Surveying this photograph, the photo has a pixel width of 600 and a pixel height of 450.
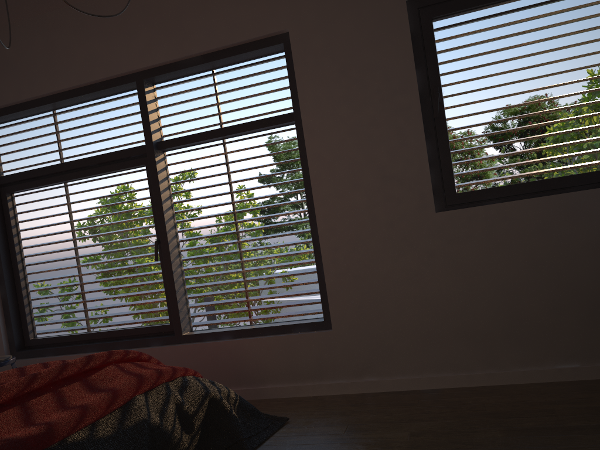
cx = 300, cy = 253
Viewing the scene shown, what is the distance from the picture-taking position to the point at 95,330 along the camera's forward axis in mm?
4024

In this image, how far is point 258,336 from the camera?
139 inches

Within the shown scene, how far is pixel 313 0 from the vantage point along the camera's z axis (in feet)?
10.6

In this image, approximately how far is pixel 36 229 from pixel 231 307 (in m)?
1.75

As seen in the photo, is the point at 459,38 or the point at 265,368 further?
the point at 265,368

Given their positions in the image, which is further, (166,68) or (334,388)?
(166,68)

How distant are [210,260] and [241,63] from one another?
4.54 ft

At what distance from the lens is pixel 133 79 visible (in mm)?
3653

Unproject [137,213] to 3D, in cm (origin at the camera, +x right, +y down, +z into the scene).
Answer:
(-120, -30, 386)

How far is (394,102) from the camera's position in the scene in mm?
3133

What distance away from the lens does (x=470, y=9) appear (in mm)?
3050

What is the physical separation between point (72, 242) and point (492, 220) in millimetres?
3062

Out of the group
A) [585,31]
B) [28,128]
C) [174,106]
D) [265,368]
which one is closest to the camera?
[585,31]

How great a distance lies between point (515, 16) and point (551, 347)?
1.92 meters

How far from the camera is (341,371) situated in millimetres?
3333

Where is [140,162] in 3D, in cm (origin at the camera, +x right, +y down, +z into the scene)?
(-116, -66, 377)

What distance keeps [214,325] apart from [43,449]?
2.01m

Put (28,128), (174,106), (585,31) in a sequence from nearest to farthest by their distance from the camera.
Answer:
1. (585,31)
2. (174,106)
3. (28,128)

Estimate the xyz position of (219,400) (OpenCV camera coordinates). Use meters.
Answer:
(-0.41, 0.74, 2.61)

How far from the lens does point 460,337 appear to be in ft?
10.2

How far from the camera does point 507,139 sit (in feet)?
9.99

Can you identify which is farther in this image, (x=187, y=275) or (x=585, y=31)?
(x=187, y=275)

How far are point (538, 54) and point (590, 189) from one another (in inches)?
32.6
